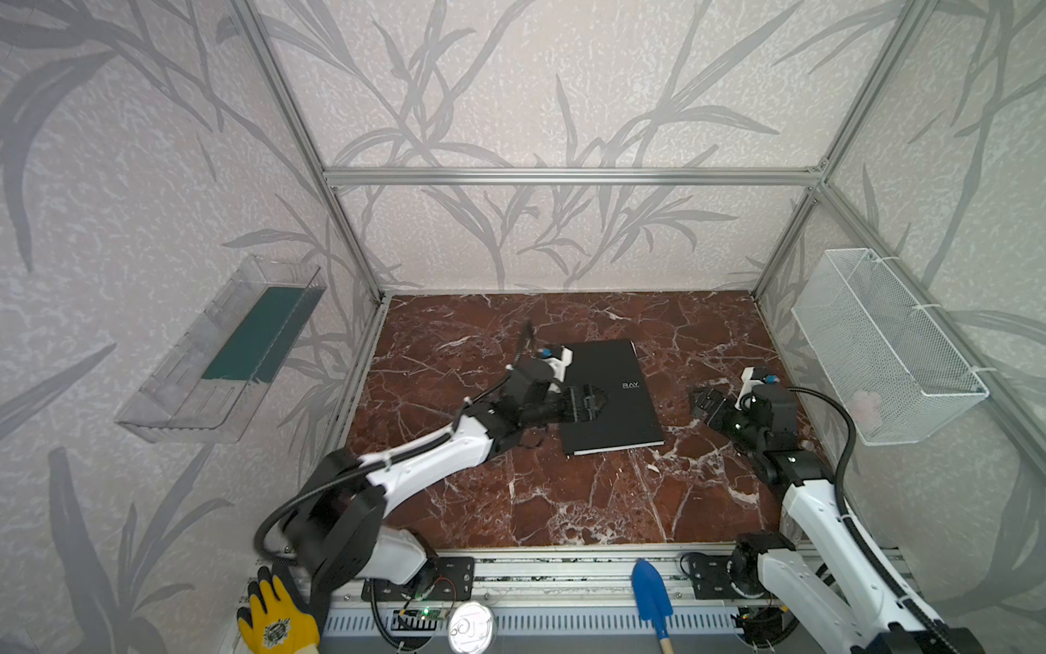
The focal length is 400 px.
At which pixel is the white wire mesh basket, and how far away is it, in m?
(906, 392), 0.620 m
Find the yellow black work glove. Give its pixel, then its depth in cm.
(277, 618), 69.2 cm
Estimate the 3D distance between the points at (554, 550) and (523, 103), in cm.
93.3
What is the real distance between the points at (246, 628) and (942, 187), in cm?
142.9
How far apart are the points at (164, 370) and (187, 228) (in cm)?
22.2
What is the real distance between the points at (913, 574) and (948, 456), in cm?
25.5
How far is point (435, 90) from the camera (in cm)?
83.8
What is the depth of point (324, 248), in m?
1.009
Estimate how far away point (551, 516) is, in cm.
83.0
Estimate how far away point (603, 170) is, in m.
0.977
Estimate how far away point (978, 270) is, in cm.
64.3
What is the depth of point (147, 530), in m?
0.569
